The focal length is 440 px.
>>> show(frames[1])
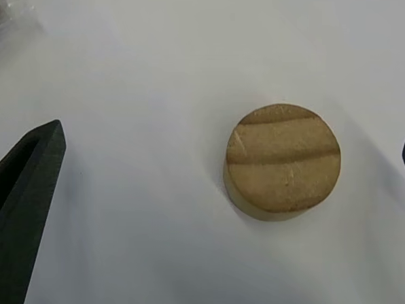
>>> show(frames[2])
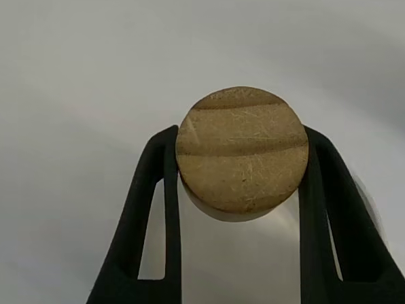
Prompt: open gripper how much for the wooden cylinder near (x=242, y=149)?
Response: Approximately 36 mm

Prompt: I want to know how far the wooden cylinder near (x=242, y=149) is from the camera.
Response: Approximately 122 mm

